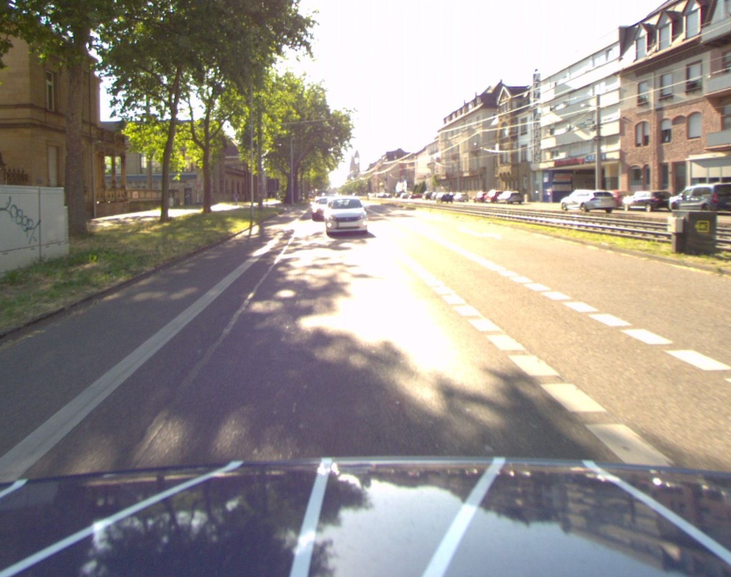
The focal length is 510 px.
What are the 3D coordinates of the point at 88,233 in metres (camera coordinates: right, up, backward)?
(-9.03, 1.77, -15.75)

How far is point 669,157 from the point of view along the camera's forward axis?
4012 centimetres

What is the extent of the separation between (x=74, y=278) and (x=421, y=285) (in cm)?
635

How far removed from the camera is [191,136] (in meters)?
34.6

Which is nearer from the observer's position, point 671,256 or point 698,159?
point 671,256

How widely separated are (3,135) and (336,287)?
21.5 meters

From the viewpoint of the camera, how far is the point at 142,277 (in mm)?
10182

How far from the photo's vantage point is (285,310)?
760 cm

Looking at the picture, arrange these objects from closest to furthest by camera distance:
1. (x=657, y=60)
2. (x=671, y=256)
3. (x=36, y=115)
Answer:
(x=671, y=256) → (x=36, y=115) → (x=657, y=60)

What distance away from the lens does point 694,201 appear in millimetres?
31056

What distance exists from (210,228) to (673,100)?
119ft

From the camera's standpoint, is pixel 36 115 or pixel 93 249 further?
pixel 36 115

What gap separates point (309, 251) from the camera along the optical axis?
14.9 metres

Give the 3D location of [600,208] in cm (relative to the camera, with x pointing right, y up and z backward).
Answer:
(1399, 500, -3163)

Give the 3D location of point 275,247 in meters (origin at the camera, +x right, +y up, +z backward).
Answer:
(-3.03, 1.36, -16.44)

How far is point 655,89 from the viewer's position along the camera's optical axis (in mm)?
40591

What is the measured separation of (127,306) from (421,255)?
25.0 feet

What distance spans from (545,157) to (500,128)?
533 inches

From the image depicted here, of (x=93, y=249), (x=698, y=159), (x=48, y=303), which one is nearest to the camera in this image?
(x=48, y=303)

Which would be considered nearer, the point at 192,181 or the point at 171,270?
the point at 171,270

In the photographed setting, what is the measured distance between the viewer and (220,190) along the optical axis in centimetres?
6555

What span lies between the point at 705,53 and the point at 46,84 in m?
41.8

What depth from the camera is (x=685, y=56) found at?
121 ft
